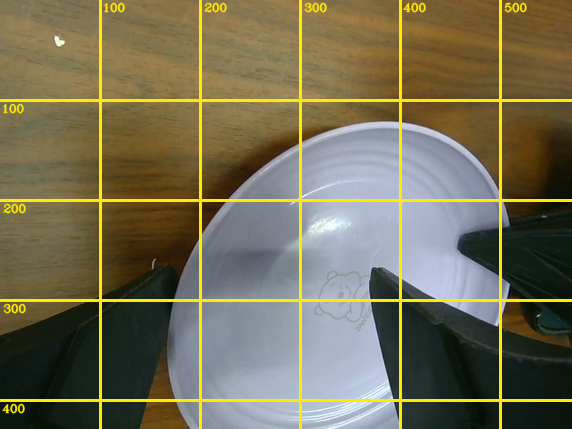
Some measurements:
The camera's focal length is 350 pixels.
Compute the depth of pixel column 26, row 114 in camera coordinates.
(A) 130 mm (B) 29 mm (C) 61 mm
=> (A)
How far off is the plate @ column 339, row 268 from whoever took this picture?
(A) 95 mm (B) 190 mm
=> (B)
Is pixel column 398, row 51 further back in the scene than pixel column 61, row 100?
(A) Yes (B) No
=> (A)
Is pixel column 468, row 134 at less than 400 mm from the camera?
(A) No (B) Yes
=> (B)
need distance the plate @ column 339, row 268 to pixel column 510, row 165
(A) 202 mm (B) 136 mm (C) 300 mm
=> (B)
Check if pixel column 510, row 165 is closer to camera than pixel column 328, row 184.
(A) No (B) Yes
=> (A)
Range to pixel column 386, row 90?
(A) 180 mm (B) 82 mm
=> (A)
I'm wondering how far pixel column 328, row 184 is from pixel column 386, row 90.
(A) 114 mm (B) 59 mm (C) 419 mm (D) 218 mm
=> (B)
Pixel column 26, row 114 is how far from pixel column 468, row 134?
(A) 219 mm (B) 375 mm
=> (A)
